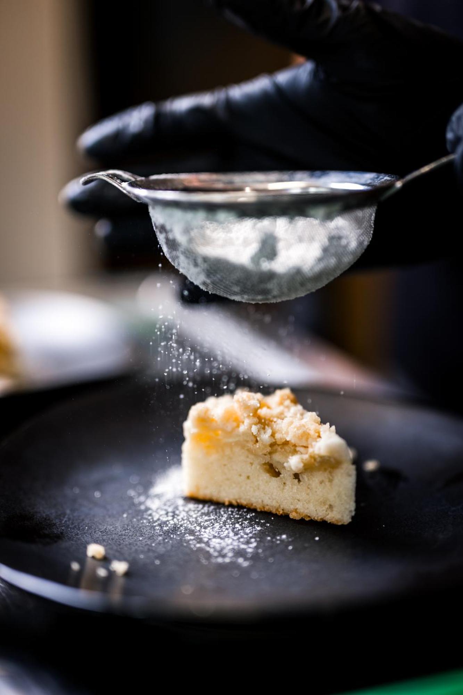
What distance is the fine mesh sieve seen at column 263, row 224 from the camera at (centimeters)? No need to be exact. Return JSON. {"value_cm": 32}
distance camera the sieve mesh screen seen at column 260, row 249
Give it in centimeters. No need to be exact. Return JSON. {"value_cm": 33}
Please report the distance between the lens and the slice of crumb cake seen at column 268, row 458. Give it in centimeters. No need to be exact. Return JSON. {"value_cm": 37}
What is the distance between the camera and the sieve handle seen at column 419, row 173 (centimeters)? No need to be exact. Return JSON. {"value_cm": 34}
